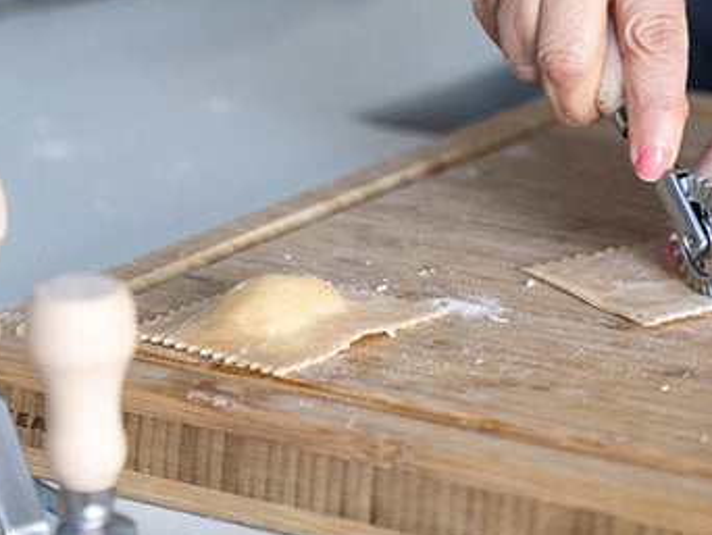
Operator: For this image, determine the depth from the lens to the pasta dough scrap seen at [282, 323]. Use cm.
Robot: The z-distance from the camera to the pasta dough scrap seen at [282, 323] is 110.1 centimetres.
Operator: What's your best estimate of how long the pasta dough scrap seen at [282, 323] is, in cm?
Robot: The length of the pasta dough scrap seen at [282, 323] is about 10.1 centimetres.
